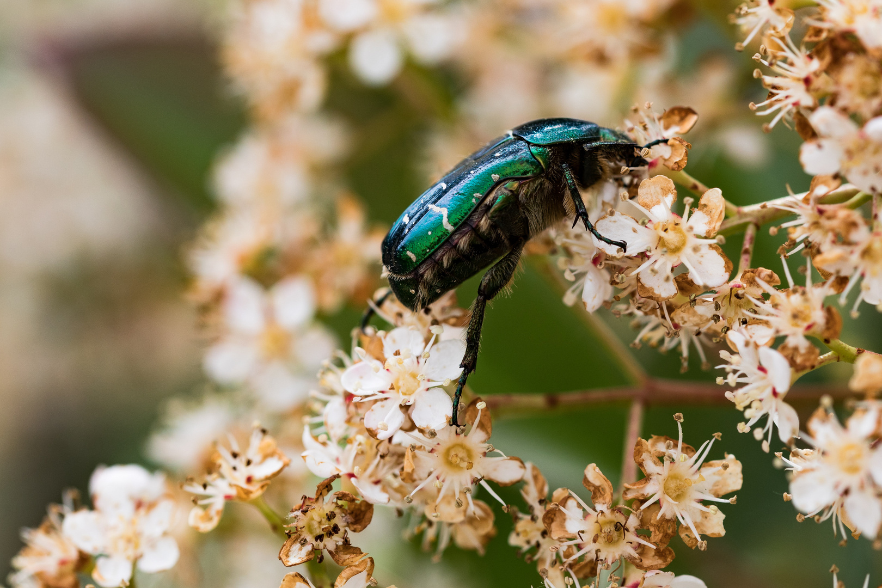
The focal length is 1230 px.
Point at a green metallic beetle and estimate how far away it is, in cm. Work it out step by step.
Location: (496, 213)
Endpoints: (399, 298), (597, 126)
Apparent span = √((597 − 399)² + (298 − 126)²) = 262 px
Actual span ≈ 1.7 cm
Depth = focal length × actual span / apparent span = 1230 × 1.7 / 262 = 8.0 cm
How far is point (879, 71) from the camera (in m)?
0.068
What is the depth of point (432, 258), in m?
0.078
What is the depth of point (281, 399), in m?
0.103
